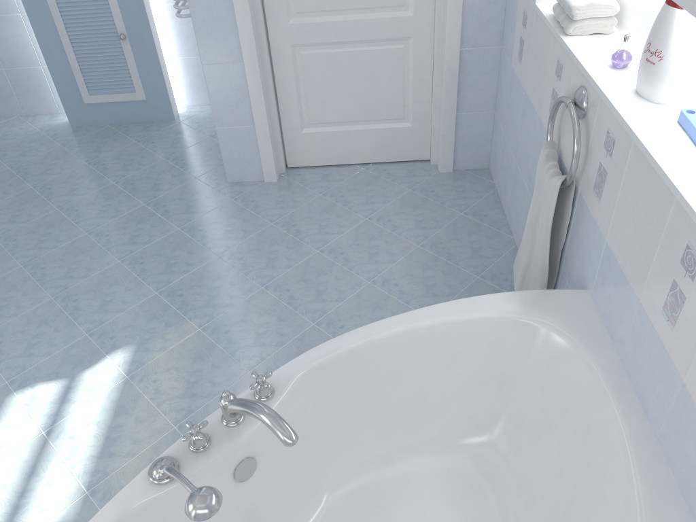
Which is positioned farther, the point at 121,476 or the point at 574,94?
the point at 121,476

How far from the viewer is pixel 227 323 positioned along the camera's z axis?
249 cm

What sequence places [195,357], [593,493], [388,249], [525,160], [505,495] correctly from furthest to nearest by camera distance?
[388,249] > [525,160] > [195,357] > [505,495] > [593,493]

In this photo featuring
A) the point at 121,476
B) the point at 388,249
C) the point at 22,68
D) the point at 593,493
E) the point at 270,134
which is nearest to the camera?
the point at 593,493

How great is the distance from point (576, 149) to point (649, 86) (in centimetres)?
27

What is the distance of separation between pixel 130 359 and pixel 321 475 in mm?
970

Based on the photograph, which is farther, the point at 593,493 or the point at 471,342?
the point at 471,342

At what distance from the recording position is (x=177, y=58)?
153 inches

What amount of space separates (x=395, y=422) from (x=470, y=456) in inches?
10.5

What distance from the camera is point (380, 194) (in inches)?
124

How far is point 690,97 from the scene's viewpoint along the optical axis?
62.6 inches

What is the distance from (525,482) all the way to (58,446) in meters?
1.56

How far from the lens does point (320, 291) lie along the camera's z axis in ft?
8.54

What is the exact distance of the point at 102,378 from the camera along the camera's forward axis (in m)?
2.31

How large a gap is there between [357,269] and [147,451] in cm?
115

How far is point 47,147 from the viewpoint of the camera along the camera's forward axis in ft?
12.4

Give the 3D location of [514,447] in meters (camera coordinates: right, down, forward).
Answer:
(0.51, 0.58, 1.87)

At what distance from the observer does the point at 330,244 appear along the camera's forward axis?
2.85 metres

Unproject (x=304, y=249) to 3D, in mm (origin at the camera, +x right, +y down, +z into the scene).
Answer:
(-203, -53, 2832)

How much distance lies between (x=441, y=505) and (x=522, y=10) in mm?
1925

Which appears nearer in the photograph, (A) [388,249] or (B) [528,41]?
(B) [528,41]

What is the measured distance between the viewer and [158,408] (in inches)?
85.9

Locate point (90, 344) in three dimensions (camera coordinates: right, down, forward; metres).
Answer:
(-1.04, 0.34, 2.45)
